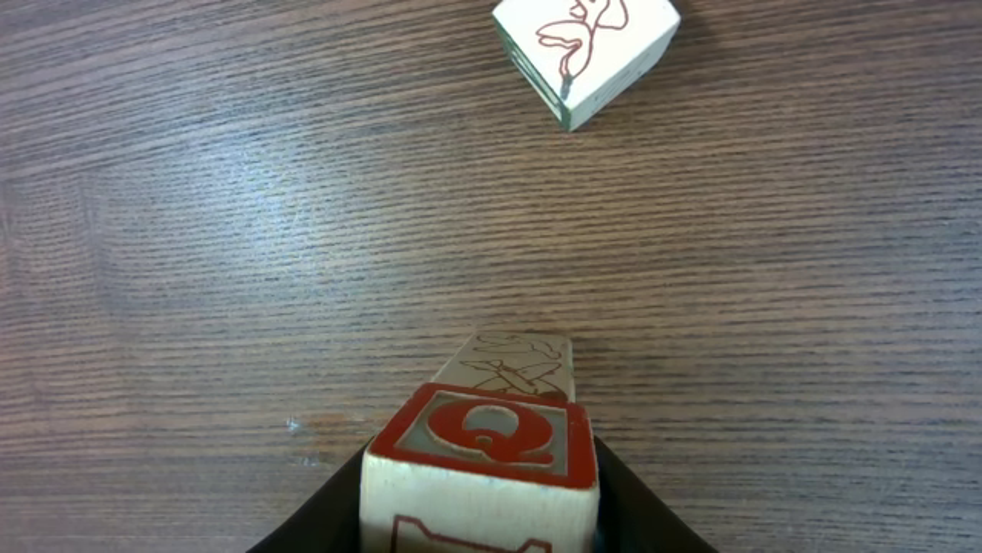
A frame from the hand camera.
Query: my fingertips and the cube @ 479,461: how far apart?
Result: Close to 3.1 centimetres.
